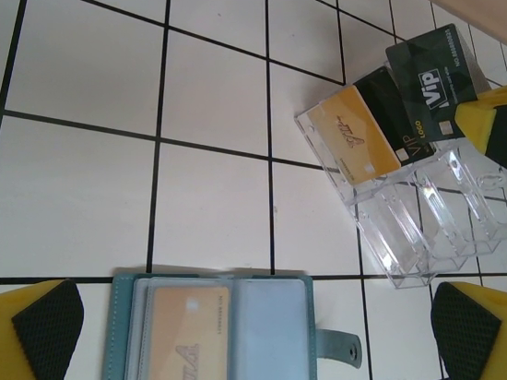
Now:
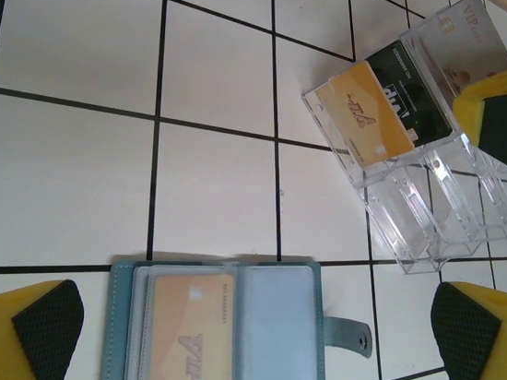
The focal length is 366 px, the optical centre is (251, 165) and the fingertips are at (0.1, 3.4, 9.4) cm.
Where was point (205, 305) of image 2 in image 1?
[201, 316]
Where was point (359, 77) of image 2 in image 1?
[348, 100]
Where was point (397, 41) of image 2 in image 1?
[383, 66]
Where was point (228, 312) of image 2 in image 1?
[223, 323]
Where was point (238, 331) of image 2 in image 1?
[233, 342]
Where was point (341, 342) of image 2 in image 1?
[332, 354]
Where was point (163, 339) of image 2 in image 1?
[161, 348]
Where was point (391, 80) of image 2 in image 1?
[378, 103]
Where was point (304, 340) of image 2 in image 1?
[297, 352]
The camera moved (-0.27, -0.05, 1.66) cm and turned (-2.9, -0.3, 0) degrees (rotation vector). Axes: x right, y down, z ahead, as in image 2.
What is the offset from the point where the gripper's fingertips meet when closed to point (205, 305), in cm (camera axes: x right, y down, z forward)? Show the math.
In image 1: (201, 316)
Lens distortion: small
Corrected for the turn = (201, 316) rotated by (2.9, 0.3, 0) degrees = (204, 295)
Disparity in y = 295 - 305 = -10 px
Pixels from centre = 295 - 165 = 130 px
Depth = (focal length * move down - pixels from centre * move ahead) / disparity = (366 * (-0.05) - 130 * 1.66) / (-10) = (-18.3 - 215.8) / (-10) = -234.1 / (-10) = 23.4 cm
Right of the camera = (x - centre x) * depth / focal length = (205 - 251) * 23.4 / 366 = -2.9 cm
Down from the camera = (y - centre y) * depth / focal length = (305 - 165) * 23.4 / 366 = 9.0 cm
From the fingertips = (right, down, depth) - fingertips = (-2.9, 9.0, 23.4) - (0.1, 3.4, 9.4) = (-3.0, 5.6, 14.0) cm
Between the fingers? no
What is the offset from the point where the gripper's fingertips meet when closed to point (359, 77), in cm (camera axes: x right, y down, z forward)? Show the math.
In image 1: (348, 100)
Lens distortion: small
Corrected for the turn = (348, 100) rotated by (2.9, 0.3, 0) degrees = (351, 81)
Disparity in x = 351 - 359 = -8 px, too small to triangulate
Depth by eye: about 30.4 cm
Right of the camera = (x - centre x) * depth / focal length = (359 - 251) * 30.4 / 366 = 9.0 cm
Down from the camera = (y - centre y) * depth / focal length = (77 - 165) * 30.4 / 366 = -7.3 cm
From the fingertips = (right, down, depth) - fingertips = (9.0, -7.3, 30.4) - (0.1, 3.4, 9.4) = (8.9, -10.7, 21.0) cm
Between the fingers? no
